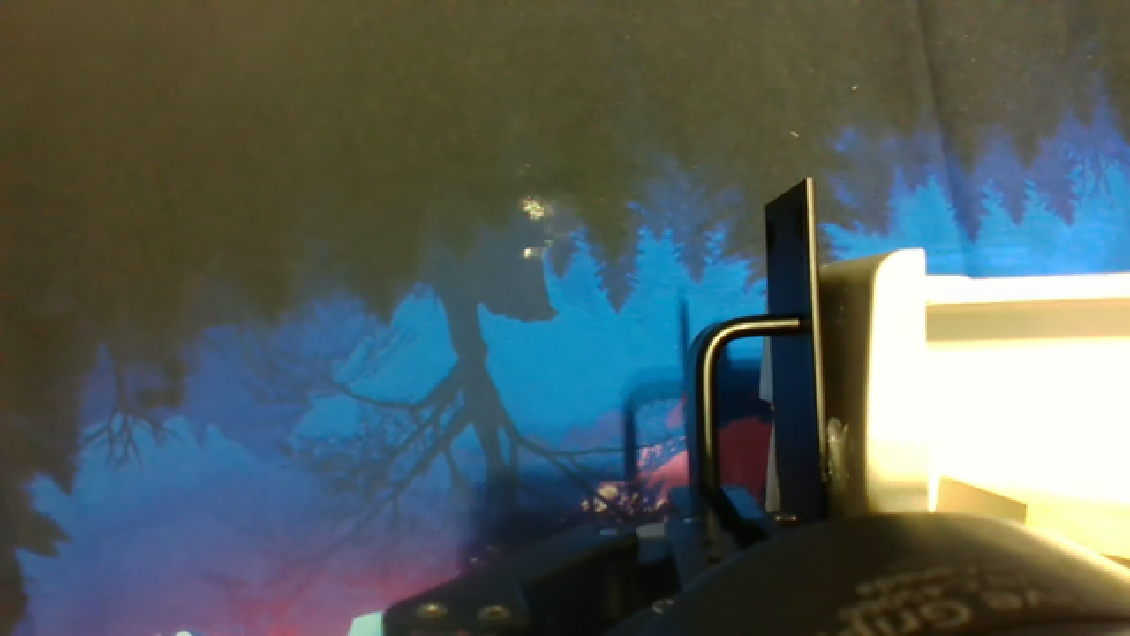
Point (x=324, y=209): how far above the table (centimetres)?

It's 0 centimeters up.

